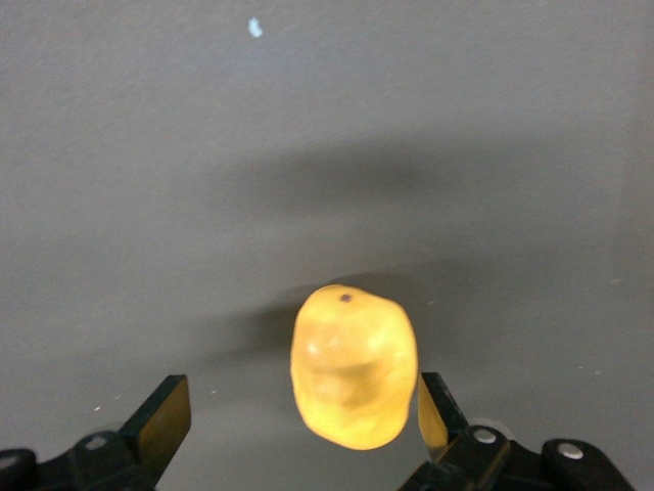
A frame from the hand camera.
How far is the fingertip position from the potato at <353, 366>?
roughly 25 millimetres
